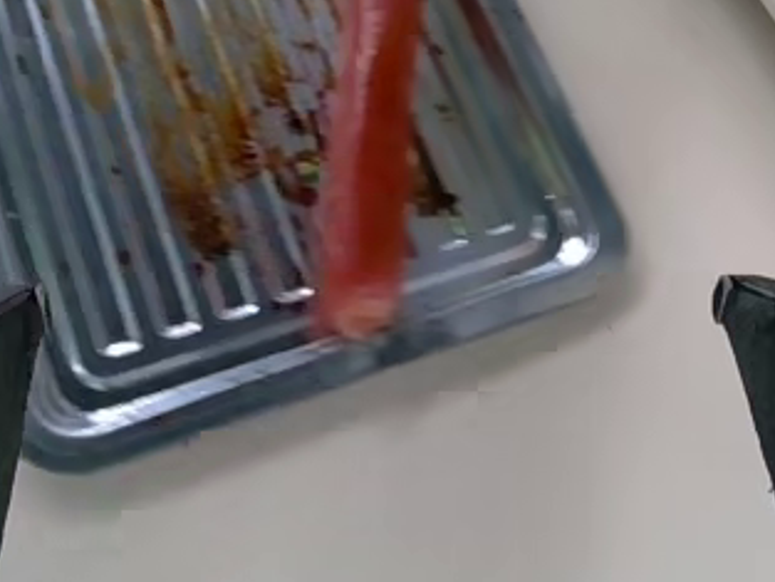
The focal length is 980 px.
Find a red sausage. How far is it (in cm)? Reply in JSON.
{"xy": [367, 182], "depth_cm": 21.5}
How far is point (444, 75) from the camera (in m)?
0.245
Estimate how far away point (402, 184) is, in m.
0.219
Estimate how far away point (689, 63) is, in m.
0.271
